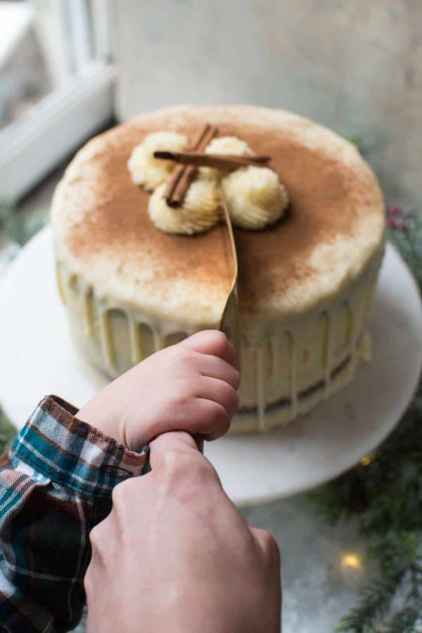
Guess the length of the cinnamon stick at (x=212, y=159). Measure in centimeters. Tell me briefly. 7.0cm or so.
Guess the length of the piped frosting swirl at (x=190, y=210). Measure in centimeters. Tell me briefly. 4.4cm or so.
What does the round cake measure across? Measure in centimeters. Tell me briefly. The round cake: about 19.9cm.
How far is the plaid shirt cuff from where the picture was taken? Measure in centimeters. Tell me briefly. It's about 54.1cm away.
